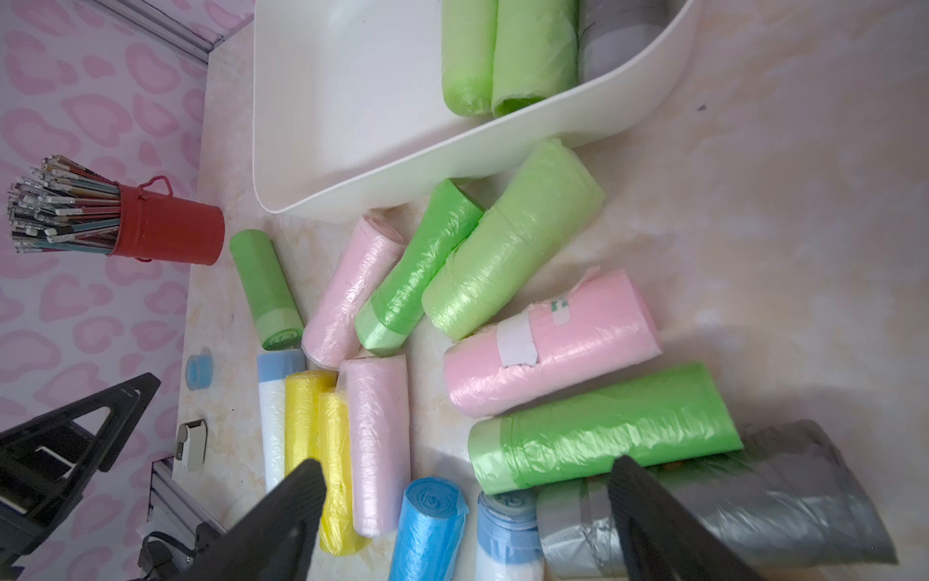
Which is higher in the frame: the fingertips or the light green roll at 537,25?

The light green roll at 537,25

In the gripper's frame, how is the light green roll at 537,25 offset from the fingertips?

Right 4.5 cm, then up 13.4 cm, then forward 18.1 cm

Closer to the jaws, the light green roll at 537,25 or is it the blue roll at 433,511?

The blue roll

